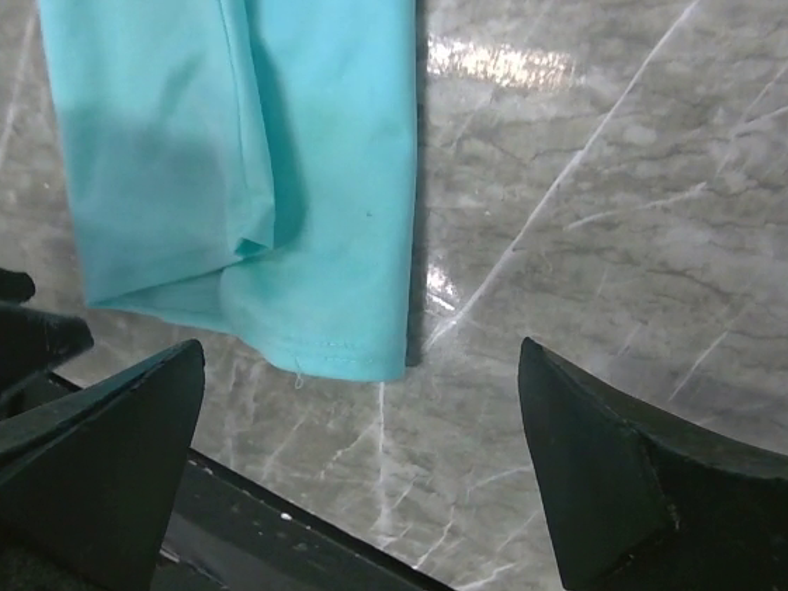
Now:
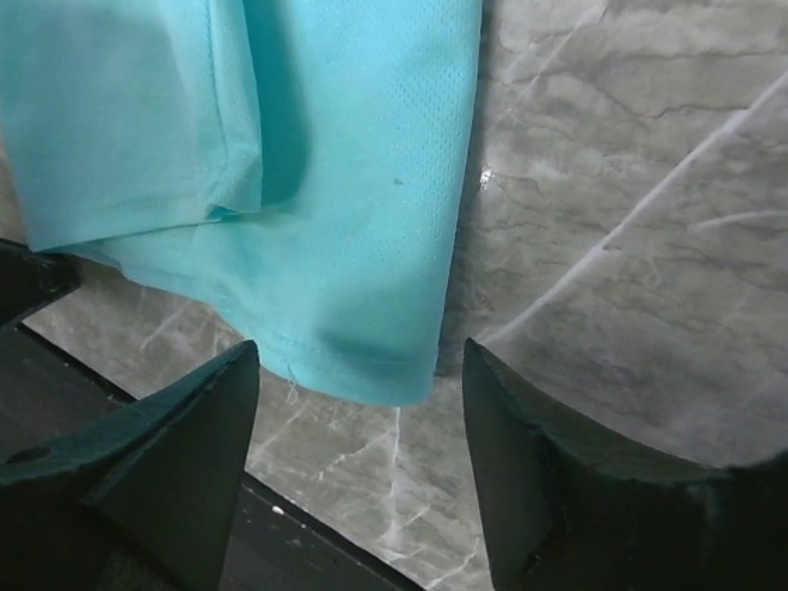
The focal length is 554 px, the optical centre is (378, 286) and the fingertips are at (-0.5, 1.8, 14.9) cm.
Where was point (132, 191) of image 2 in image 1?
[174, 247]
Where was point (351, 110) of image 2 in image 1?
[335, 172]
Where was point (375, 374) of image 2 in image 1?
[360, 356]
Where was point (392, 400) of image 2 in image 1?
[375, 377]
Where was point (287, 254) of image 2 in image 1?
[292, 278]
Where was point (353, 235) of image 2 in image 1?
[340, 256]
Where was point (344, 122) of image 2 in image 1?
[330, 181]
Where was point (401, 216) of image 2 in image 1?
[372, 238]
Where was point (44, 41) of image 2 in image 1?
[112, 146]
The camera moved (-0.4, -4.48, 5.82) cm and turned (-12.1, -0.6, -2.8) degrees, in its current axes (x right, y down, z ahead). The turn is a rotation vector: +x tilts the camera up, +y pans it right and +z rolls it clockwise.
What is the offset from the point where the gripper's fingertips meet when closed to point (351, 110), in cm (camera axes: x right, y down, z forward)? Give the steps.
Match in image 1: (335, 172)
Lens distortion: small
With the camera's turn undone = (335, 172) rotated by (12.1, 0.6, 2.8) degrees = (347, 41)
Shift in y = 41 - 110 = -69 px
Pixels from centre = 41 - 286 = -245 px
Depth = (focal length × move down - pixels from centre × move ahead) / shift = (554 × (-4.48) - (-245) × 5.82) / (-69) = (-2481.92 - (-1425.9)) / (-69) = -1056.02 / (-69) = 15.3 cm
Right of the camera = (x - centre x) × depth / focal length = (351 - 378) × 15.3 / 554 = -0.7 cm
Down from the camera = (y - centre y) × depth / focal length = (110 - 286) × 15.3 / 554 = -4.9 cm
Offset = (right, down, depth) - fingertips = (-0.7, -4.9, 15.3) - (-0.5, 1.8, 14.9) = (-0.2, -6.7, 0.4) cm
Between the fingers? no
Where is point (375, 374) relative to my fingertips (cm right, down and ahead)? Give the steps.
Match in image 1: (360, 356)
Lens distortion: small
With the camera's turn undone = (360, 356) rotated by (12.1, 0.6, 2.8) degrees = (365, 238)
Shift in y = 238 - 374 = -136 px
Pixels from centre = 238 - 286 = -48 px
Depth = (focal length × move down - pixels from centre × move ahead) / shift = (554 × (-4.48) - (-48) × 5.82) / (-136) = (-2481.92 - (-279.36)) / (-136) = -2202.56 / (-136) = 16.2 cm
Right of the camera = (x - centre x) × depth / focal length = (375 - 378) × 16.2 / 554 = -0.1 cm
Down from the camera = (y - centre y) × depth / focal length = (374 - 286) × 16.2 / 554 = 2.6 cm
Offset = (right, down, depth) - fingertips = (-0.1, 2.6, 16.2) - (-0.5, 1.8, 14.9) = (0.4, 0.8, 1.3) cm
Between the fingers? maybe
